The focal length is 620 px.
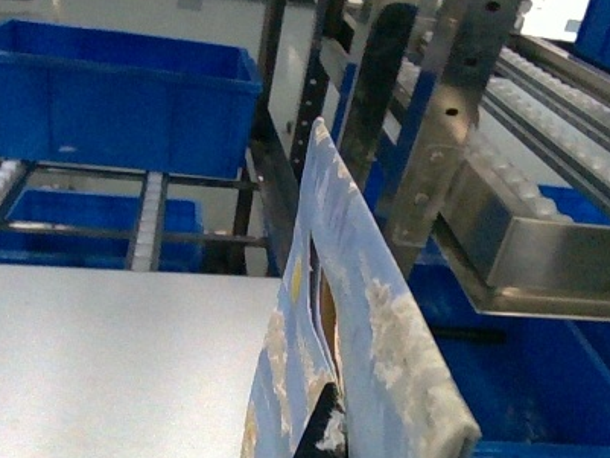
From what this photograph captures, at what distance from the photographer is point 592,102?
101.1 cm

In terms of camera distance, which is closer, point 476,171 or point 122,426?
point 122,426

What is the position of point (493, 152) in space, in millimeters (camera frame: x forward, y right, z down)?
(652, 197, -79)

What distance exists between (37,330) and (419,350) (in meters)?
0.53

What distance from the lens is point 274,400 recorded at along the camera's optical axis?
16.1 cm

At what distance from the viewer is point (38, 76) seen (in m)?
0.91

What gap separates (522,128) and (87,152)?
2.202ft

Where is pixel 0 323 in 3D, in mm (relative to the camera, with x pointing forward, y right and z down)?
(535, -271, 84)

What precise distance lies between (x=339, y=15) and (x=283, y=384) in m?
1.02

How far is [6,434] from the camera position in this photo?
450 millimetres

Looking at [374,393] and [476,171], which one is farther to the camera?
[476,171]

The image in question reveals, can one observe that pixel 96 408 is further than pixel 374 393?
Yes

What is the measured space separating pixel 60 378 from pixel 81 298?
95 mm

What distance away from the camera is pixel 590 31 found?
116.5 cm

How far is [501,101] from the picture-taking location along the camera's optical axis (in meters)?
0.99

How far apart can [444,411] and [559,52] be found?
4.167ft

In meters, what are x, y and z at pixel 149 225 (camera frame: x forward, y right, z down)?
(0.844, -0.213, -0.003)

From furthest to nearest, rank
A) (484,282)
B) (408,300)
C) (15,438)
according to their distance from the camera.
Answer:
(484,282)
(15,438)
(408,300)

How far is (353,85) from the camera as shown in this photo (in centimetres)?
55.8

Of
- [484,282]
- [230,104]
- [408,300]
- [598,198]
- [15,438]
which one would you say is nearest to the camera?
[408,300]

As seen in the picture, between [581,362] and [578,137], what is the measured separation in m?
0.39

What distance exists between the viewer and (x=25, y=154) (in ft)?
3.17

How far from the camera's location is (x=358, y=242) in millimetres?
96
